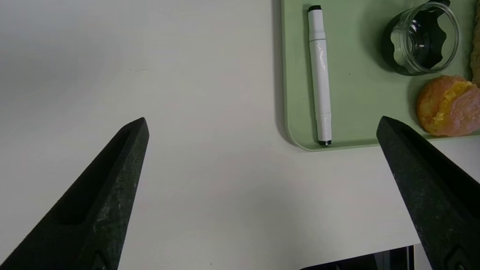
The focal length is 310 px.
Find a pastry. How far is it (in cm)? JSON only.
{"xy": [452, 108], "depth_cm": 35.4}
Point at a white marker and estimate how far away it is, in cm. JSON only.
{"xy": [317, 42], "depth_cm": 33.9}
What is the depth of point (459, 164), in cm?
41.9
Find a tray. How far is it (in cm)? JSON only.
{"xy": [374, 93], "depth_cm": 37.3}
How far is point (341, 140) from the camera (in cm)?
36.6
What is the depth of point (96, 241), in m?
0.076
